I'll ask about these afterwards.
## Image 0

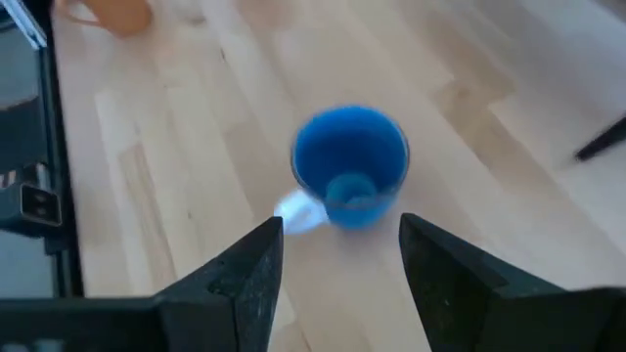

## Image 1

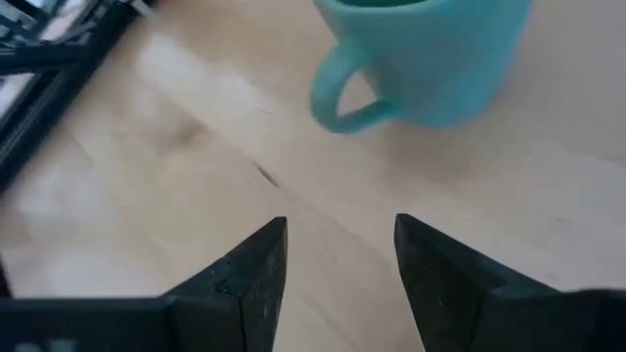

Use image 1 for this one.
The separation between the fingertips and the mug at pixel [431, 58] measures 2.9 in.
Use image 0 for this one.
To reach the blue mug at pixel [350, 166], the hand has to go right.
